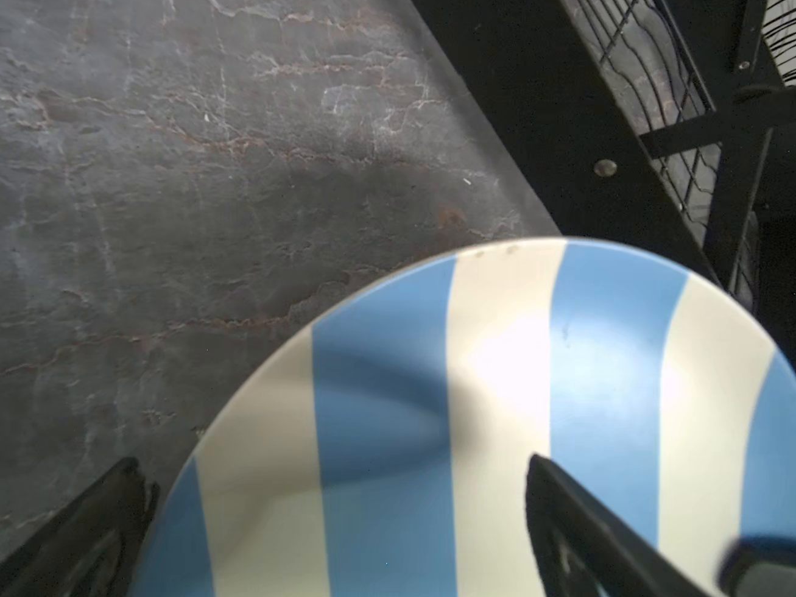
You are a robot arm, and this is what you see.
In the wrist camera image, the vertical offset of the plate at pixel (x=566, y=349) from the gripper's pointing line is 16 millimetres up.
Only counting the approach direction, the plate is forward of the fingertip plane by 21 millimetres.
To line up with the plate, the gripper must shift right.
